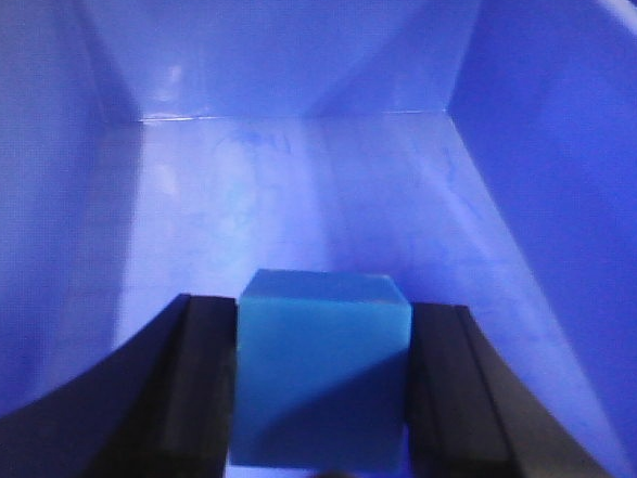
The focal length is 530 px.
depth from camera for the spot at column 484, row 12
[A] 0.419 m [B] 0.911 m
Answer:
A
Guess how far the blue block at column 322, row 379 is from the lens.
[A] 0.102 m [B] 0.222 m [C] 1.060 m [D] 0.485 m
Answer:
A
farther from camera: the spot at column 315, row 197 or the spot at column 595, row 63?
[A] the spot at column 595, row 63 [B] the spot at column 315, row 197
Answer:
B
If I'm looking through this camera, how far away is the blue bin at column 300, row 201?
[A] 0.679 m [B] 0.407 m [C] 0.244 m
Answer:
B
Can you tell how far the spot at column 117, row 172 is from the camera?
[A] 0.213 m [B] 0.412 m
Answer:
B
Need the closer of the spot at column 459, row 411 and the spot at column 336, row 191 to the camera.
[A] the spot at column 336, row 191 [B] the spot at column 459, row 411
Answer:
B
the depth at the spot at column 399, row 168?
[A] 1.355 m [B] 0.773 m [C] 0.251 m [D] 0.441 m
Answer:
D
Find the real distance, not the image one, between the spot at column 117, row 172 and the blue bin at column 300, row 201.
[A] 0.143 m [B] 0.034 m [C] 0.070 m
Answer:
A
